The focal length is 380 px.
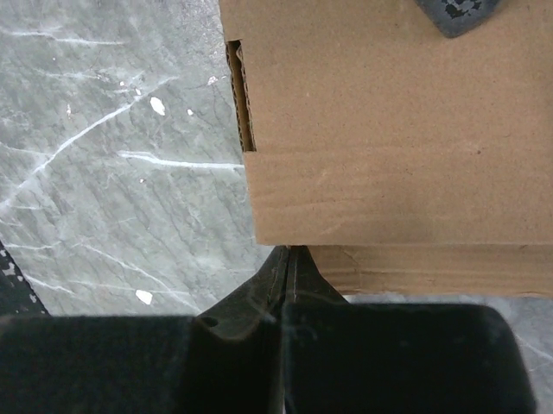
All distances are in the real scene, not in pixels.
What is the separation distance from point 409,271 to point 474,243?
0.063m

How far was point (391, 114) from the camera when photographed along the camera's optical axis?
0.309 feet

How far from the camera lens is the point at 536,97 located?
84mm

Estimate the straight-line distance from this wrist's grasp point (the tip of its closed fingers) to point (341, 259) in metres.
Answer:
0.027

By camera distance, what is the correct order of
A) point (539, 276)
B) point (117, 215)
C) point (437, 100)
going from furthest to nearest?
point (117, 215) → point (539, 276) → point (437, 100)

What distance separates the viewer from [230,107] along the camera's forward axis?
16.0 cm

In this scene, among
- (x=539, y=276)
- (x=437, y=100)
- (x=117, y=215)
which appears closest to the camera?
(x=437, y=100)

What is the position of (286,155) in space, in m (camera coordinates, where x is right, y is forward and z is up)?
(0.003, 0.105, 0.014)

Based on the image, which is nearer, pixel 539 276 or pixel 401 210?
pixel 401 210

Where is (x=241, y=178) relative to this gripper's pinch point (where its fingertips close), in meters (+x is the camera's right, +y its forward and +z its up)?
(-0.022, 0.022, 0.031)

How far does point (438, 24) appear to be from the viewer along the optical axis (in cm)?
8.3

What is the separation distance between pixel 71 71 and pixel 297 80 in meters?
0.127

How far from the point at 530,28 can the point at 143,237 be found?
0.182 m

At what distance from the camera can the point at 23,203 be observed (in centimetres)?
21.2

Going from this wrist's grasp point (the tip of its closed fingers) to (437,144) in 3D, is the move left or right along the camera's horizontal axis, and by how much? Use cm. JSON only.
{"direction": "right", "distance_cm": 3.5}

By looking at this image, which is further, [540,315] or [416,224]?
[540,315]

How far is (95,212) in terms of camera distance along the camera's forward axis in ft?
0.659

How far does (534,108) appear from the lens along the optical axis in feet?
0.279

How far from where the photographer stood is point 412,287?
6.37 inches

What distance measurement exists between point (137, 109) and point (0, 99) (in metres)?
0.074

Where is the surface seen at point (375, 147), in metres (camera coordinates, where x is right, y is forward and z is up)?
(0.026, 0.098, 0.016)

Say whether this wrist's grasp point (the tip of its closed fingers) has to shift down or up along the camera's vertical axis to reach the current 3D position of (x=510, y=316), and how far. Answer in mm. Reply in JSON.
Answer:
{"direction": "down", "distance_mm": 31}

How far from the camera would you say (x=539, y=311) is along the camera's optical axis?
155 mm

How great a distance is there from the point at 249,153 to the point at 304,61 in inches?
1.15

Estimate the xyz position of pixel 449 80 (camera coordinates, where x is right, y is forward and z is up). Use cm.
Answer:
(4.2, 8.8, 3.1)

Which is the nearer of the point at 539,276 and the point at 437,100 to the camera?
the point at 437,100

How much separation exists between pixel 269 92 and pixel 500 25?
0.058 meters
